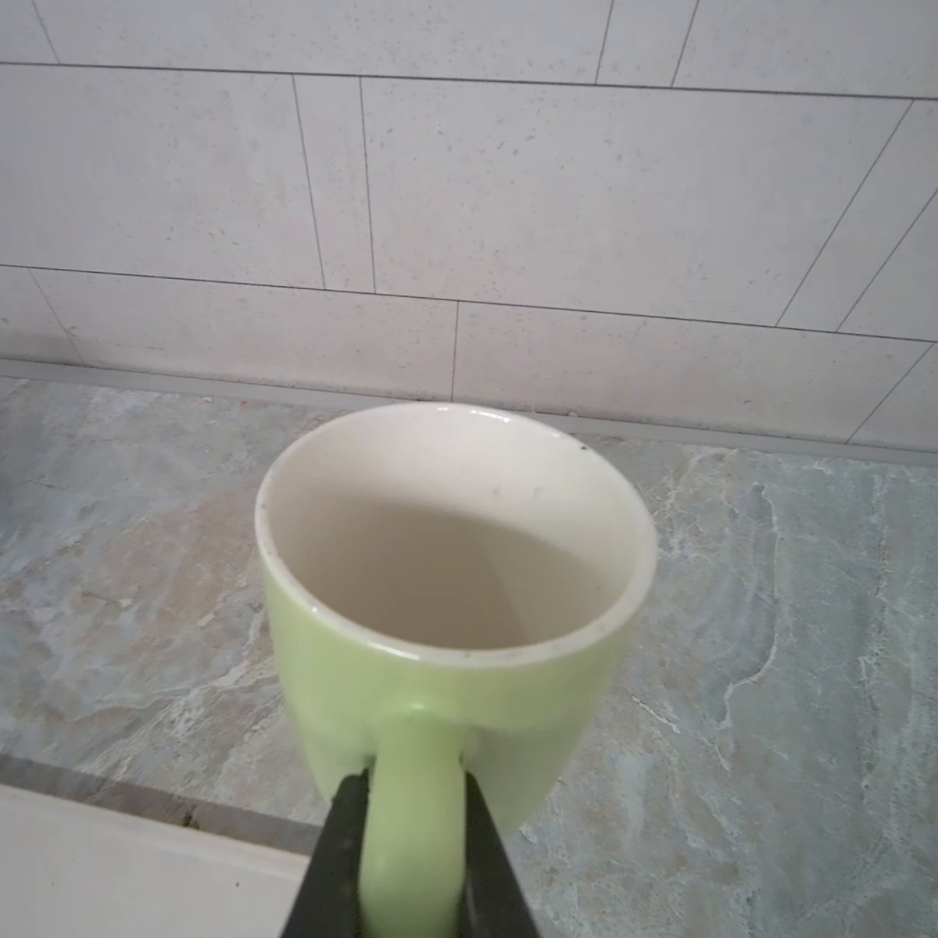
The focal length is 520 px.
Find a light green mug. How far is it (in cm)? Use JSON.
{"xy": [501, 513], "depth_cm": 13.8}
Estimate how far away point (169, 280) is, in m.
0.397
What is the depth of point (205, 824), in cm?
26.3
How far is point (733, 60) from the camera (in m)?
0.253
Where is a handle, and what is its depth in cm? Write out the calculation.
Location: (417, 793)
Endpoints: (366, 824), (464, 827)
Size in the image = √((464 - 366)² + (827 - 824)²) = 98 px
Real size ≈ 1.3 cm
Depth = focal length · real size / size in the image = 520 · 1.3 / 98 = 6.9 cm
